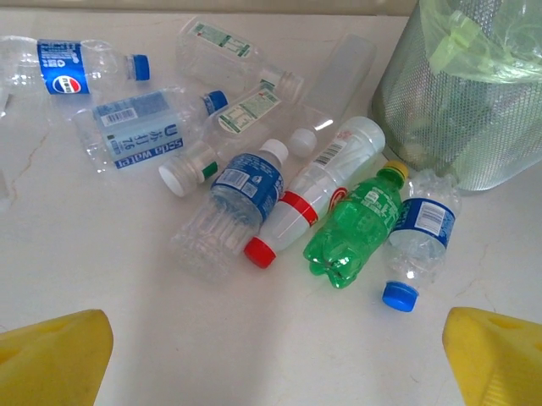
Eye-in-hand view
[request] One statement says the green bottle at x=356, y=224 is right of the image centre; another says it is left. Which should be rejected, the second or the first?
[reply] The second
[request] Rotate the picture 270 degrees clockwise. Does the red cap at x=260, y=253 end up above or below the blue cap at x=400, y=297?
[reply] Below
[request] If a grasp were aimed at the exact centre of this view, on which side of the green bottle at x=356, y=224 would the gripper close, right or left?
[reply] Left
[request] To place a cup beside the blue cap at x=400, y=297 on the side away from the red cap at x=260, y=253, should it go left or right of the blue cap at x=400, y=297 in the image?
[reply] Right
